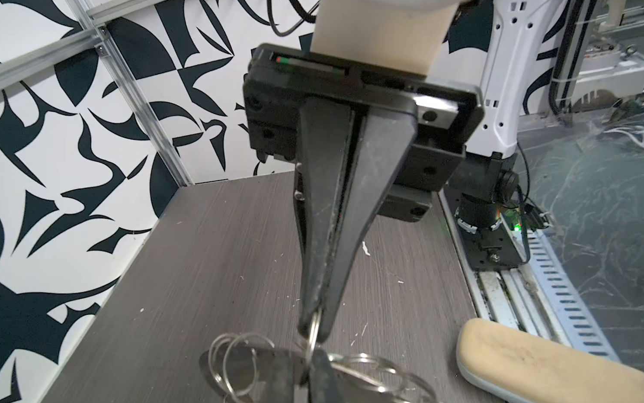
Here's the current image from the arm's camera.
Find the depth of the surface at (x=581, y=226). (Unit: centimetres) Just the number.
49.6
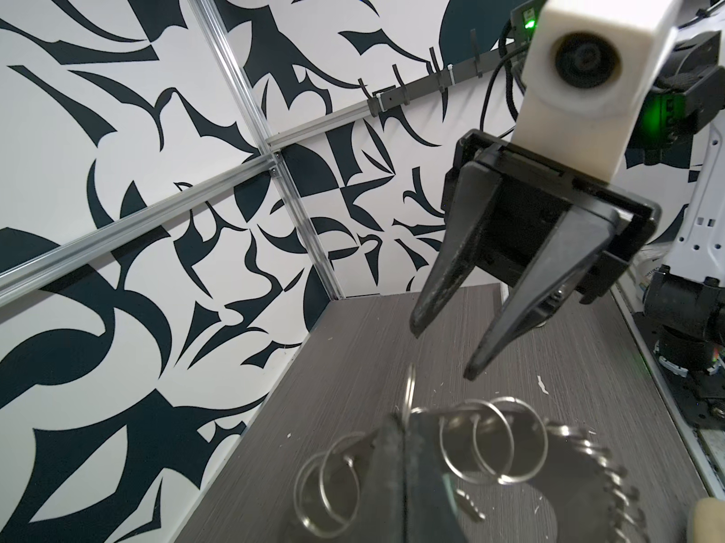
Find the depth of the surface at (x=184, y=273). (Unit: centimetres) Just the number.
63.0
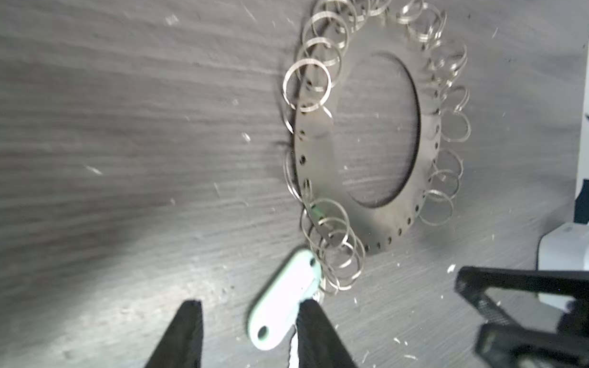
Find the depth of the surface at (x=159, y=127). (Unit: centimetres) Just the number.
11.0
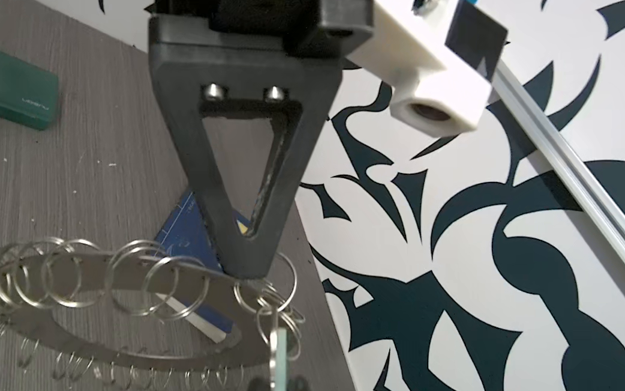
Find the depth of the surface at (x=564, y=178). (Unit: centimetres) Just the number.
53.3
